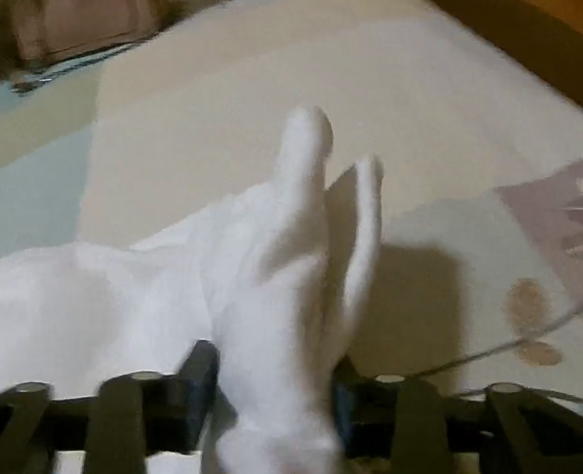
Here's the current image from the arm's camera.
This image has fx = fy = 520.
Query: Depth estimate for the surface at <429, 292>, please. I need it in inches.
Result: 8.6 inches
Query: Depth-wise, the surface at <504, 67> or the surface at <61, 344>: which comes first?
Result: The surface at <61, 344>
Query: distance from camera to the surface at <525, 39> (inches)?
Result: 12.3 inches
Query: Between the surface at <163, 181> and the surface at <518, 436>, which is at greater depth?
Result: The surface at <163, 181>
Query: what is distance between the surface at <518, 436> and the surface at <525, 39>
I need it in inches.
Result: 12.3 inches
